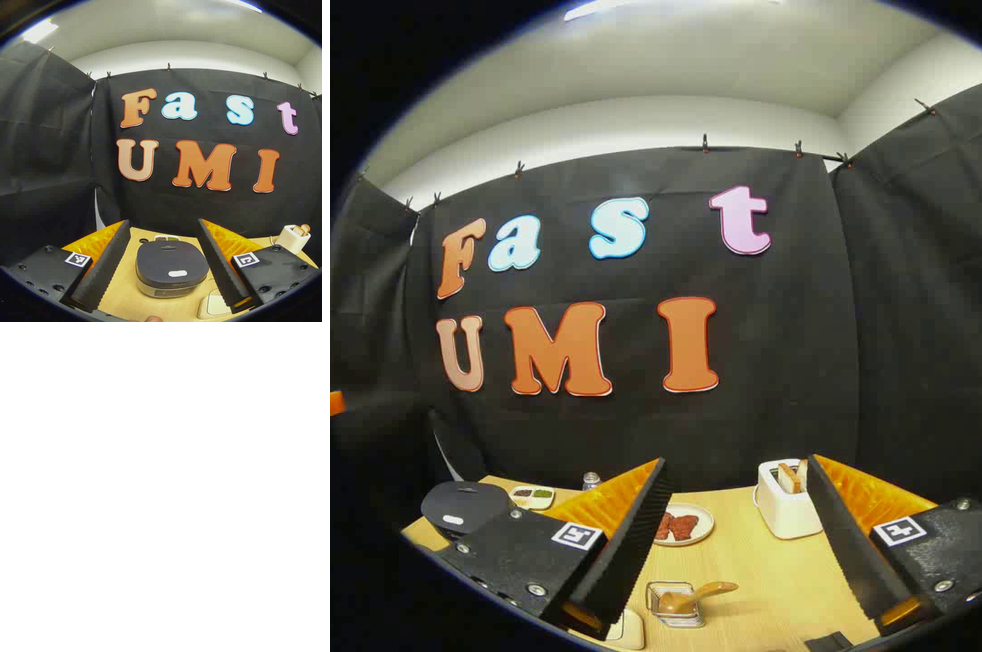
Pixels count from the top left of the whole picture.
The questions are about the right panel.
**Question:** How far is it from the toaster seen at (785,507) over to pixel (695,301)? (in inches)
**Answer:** 26.0 inches

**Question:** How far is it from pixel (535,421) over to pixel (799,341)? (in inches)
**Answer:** 36.1 inches

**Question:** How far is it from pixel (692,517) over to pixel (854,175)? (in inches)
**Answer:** 53.8 inches

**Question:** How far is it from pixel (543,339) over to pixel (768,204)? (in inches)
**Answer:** 35.1 inches

